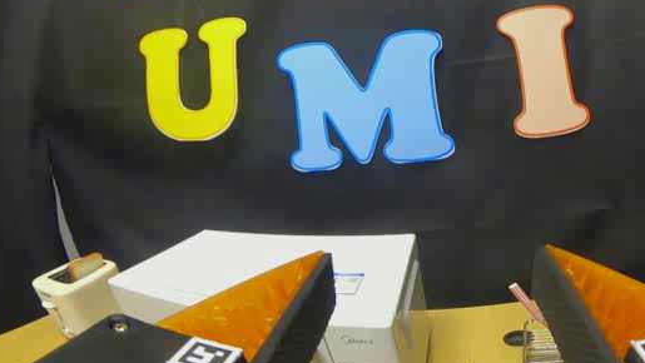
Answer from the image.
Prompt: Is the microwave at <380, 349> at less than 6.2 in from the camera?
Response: no

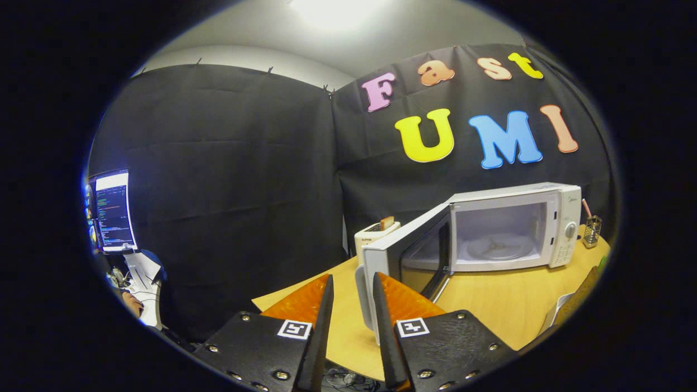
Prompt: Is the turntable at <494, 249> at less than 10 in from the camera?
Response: no

